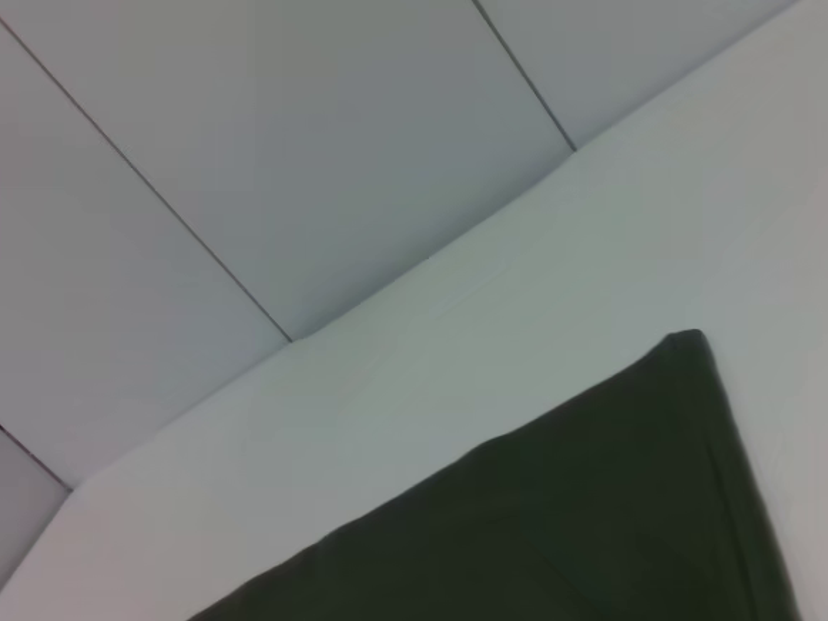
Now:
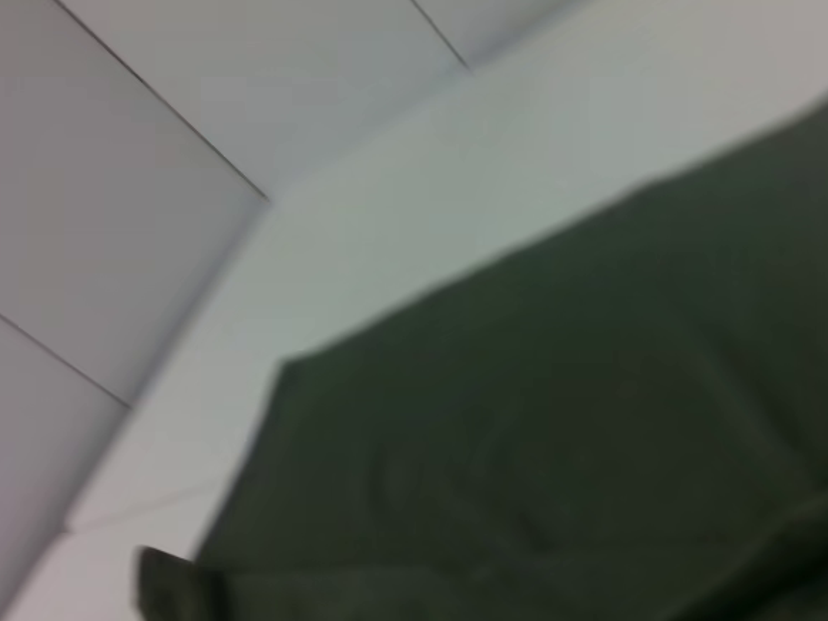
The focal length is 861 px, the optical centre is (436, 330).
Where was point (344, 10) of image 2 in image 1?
[163, 288]
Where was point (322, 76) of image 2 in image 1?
[138, 355]
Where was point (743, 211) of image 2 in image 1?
[592, 461]
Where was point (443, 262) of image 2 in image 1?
[264, 545]
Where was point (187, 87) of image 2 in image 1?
out of view
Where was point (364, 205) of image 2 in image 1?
[176, 489]
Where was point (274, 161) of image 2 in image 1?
[78, 448]
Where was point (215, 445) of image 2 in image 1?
out of view
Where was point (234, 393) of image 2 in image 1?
out of view
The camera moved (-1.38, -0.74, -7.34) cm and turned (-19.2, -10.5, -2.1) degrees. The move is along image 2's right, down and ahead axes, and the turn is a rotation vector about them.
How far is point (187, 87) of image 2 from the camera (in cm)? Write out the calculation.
Same point in image 1: out of view, so can't triangulate
Estimated depth ≈ 118.5 cm
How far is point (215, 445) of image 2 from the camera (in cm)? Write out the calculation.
Same point in image 1: out of view, so can't triangulate
Estimated depth ≈ 80.1 cm
